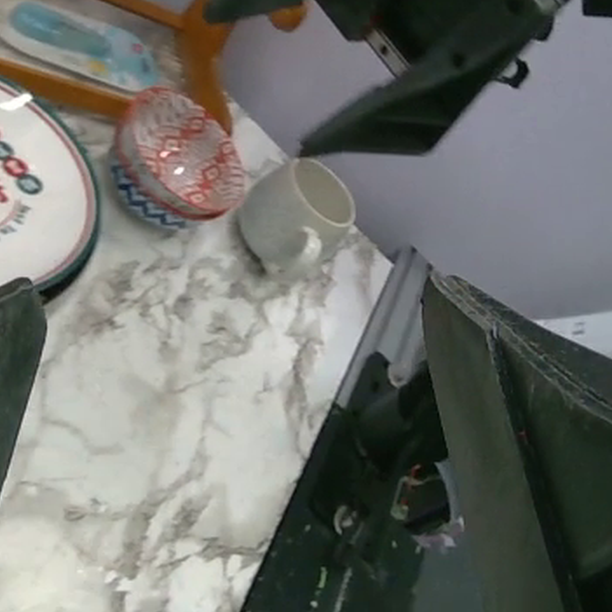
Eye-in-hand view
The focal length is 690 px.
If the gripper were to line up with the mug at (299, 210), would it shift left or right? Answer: right
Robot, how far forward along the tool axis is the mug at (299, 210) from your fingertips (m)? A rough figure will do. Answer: around 0.30 m
